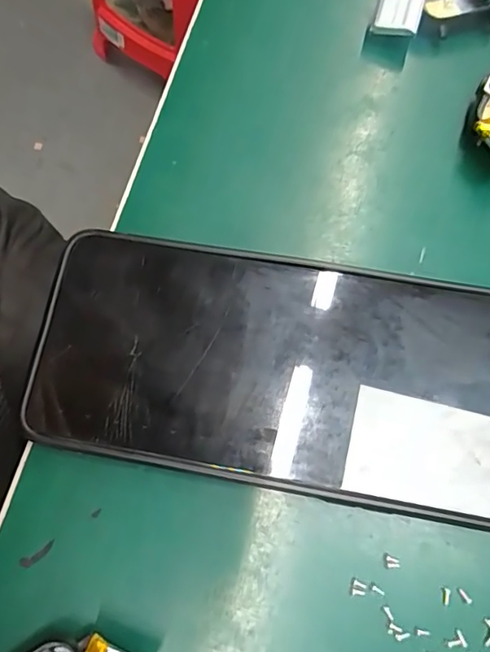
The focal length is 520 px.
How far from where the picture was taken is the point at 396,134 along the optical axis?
0.21 meters

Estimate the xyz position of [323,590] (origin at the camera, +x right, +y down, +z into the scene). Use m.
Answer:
(0.023, 0.082, 0.166)

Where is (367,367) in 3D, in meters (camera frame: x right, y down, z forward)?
(0.039, 0.013, 0.175)

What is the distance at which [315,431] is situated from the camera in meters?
0.17

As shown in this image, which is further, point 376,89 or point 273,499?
point 376,89

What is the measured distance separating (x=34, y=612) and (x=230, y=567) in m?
0.06

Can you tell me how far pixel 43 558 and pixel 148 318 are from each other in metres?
0.09

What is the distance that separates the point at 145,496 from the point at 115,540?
16 millimetres

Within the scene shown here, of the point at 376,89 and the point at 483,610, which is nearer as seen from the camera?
the point at 483,610

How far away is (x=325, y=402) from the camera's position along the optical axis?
17.1cm

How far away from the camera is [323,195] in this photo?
0.20m

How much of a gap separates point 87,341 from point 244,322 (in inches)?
2.12

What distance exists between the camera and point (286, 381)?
17.2 centimetres

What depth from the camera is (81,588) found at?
16.4 centimetres

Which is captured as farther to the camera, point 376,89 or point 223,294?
point 376,89

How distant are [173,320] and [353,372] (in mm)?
62

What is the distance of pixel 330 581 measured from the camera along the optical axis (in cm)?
16.7

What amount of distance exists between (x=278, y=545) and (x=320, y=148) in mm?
150

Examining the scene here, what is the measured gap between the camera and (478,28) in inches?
8.82

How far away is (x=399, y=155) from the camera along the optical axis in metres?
0.21

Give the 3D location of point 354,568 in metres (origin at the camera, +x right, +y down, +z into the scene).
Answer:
(0.033, 0.076, 0.168)
